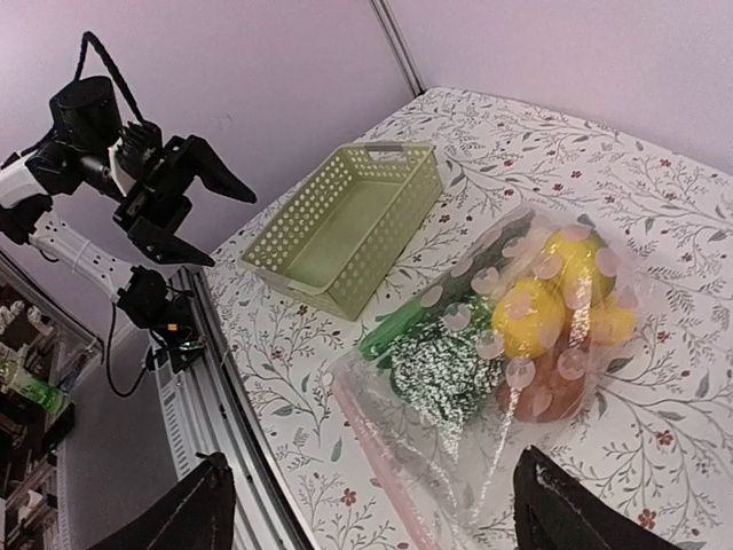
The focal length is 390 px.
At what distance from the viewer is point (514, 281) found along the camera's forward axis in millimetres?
329

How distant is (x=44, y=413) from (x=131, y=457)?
0.508m

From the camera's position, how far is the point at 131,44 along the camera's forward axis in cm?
56.4

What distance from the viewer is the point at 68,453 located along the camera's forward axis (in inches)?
23.68

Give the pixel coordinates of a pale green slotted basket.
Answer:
(356,225)

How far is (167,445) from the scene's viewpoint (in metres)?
0.506

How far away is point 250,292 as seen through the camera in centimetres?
65.7

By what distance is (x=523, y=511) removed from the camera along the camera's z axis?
0.084 m

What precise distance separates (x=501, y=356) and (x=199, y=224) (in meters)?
0.726

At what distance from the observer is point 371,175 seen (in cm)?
69.4

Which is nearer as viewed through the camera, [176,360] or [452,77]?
[176,360]

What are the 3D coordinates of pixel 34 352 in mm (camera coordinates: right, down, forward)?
(-1134, 269, 973)

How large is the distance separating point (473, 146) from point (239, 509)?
667 millimetres

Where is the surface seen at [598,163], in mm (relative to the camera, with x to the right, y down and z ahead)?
(345, -165, 501)

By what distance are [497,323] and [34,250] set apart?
34.68 inches

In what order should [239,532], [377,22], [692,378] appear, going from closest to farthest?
[692,378] < [239,532] < [377,22]

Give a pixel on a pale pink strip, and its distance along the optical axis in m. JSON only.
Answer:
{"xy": [377, 457], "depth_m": 0.377}

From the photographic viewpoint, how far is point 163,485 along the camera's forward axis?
0.460 metres

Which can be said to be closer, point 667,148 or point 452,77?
point 667,148
